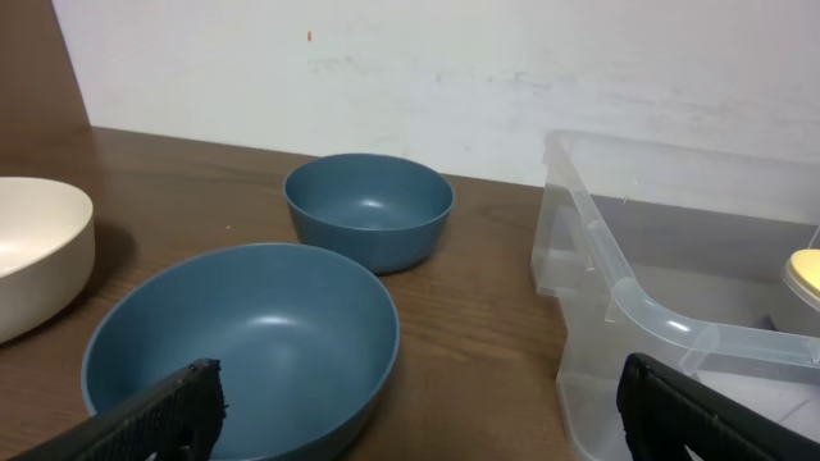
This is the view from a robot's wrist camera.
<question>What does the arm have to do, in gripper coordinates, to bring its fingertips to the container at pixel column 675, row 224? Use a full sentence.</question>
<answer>It's 26.7 cm to the right, 10.6 cm down and 31.0 cm forward.</answer>
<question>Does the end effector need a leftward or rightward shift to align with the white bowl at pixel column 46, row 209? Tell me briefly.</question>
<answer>Left.</answer>
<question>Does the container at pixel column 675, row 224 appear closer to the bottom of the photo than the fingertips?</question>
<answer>No.</answer>
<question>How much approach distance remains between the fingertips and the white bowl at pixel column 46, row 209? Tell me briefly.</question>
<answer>24.8 cm or so.</answer>
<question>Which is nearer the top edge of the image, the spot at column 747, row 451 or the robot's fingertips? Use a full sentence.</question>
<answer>The robot's fingertips are closer to the top edge than the spot at column 747, row 451.</answer>
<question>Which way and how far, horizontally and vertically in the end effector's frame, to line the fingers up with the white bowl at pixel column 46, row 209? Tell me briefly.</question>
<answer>Shift 30.8 cm to the left and 6.4 cm down.</answer>
